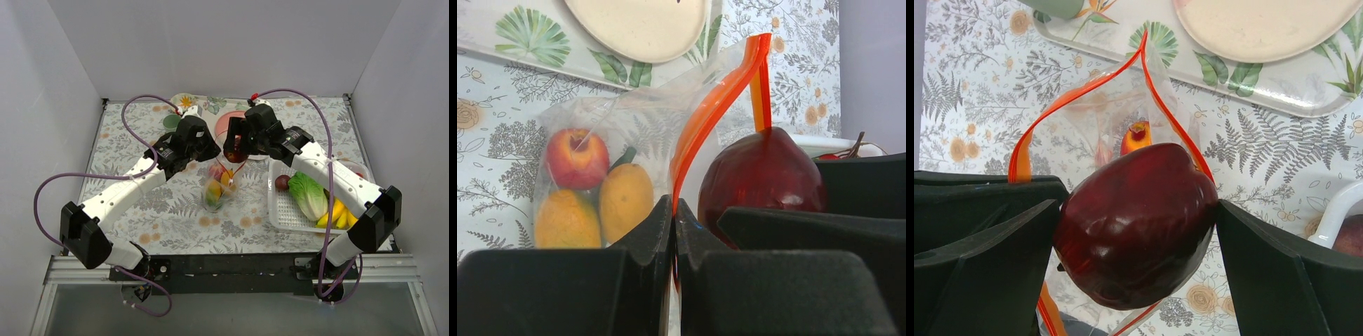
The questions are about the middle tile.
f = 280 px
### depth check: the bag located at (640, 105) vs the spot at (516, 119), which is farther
The bag located at (640, 105), by depth.

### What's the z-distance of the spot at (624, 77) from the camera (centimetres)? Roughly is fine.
Estimated at 35 cm.

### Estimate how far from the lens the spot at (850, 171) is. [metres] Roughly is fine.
Roughly 0.17 m from the viewpoint.

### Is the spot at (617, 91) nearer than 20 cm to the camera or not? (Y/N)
N.

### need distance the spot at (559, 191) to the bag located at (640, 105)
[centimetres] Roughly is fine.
~16 cm

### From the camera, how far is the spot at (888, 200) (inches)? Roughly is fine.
Close to 7 in.

